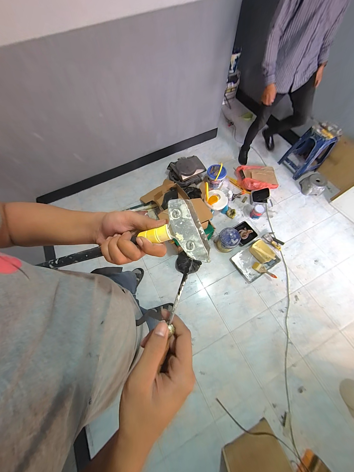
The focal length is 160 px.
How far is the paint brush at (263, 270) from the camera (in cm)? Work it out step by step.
Edge pixels: (253, 264), (276, 278)
Real size across the line of sight ~ 25.1 cm
Size in the image = sqrt((276 - 253)**2 + (278 - 264)**2) = 27 px
Distance = focal length * real size / size in the image = 160 * 25.1 / 27 = 148.7 cm
